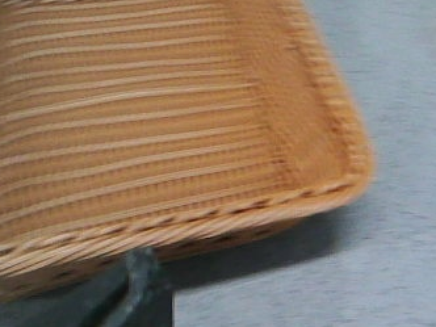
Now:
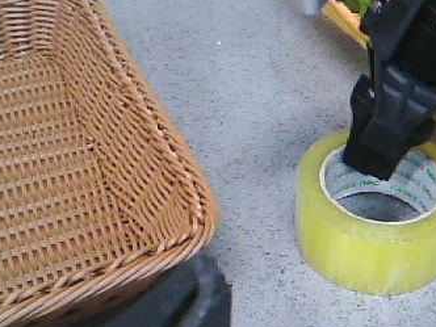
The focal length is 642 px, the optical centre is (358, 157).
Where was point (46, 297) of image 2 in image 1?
[213, 218]
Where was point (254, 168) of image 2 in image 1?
[399, 127]
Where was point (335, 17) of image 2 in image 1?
out of view
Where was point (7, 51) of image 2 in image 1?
out of view
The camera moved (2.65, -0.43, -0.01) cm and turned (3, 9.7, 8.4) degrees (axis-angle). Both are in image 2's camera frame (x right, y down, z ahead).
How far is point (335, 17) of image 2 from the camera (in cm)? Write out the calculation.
Same point in image 1: out of view, so can't triangulate
Depth by eye ≈ 57.8 cm
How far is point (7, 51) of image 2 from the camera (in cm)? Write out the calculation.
Same point in image 1: out of view, so can't triangulate
Depth by eye ≈ 53.0 cm
